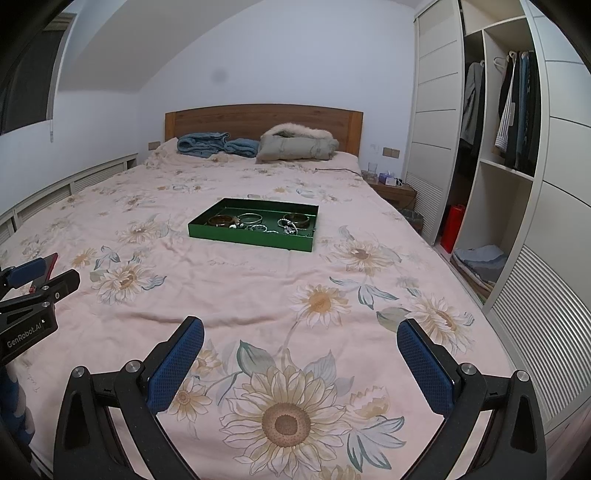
The spot at pixel (408, 200) is more remote from the camera than the green tray located at (251, 238) by one hundred nineteen centimetres.
The spot at pixel (470, 123) appears at a camera distance of ninety-nine centimetres.
Out of the spot at pixel (361, 186) and the spot at pixel (181, 170), closest to the camera is the spot at pixel (361, 186).
